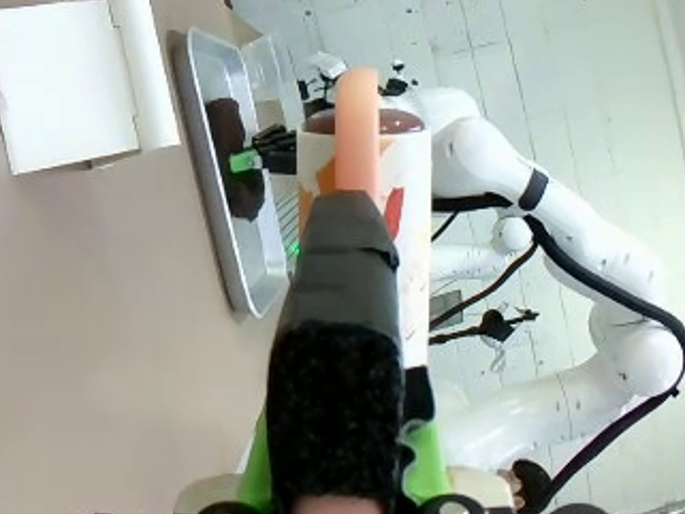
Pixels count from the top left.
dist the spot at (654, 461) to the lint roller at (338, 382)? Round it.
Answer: 4.4 m
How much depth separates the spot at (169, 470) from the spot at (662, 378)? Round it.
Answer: 0.5 m
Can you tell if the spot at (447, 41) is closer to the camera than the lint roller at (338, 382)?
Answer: nope
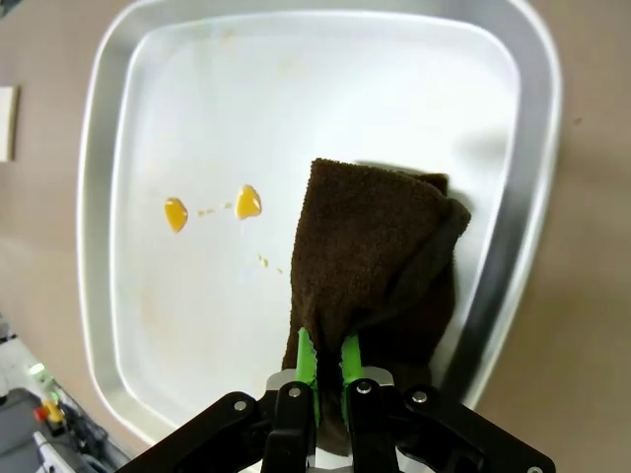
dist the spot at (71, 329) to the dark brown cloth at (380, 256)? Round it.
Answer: 0.4 m
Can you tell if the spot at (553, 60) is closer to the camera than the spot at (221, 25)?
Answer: yep
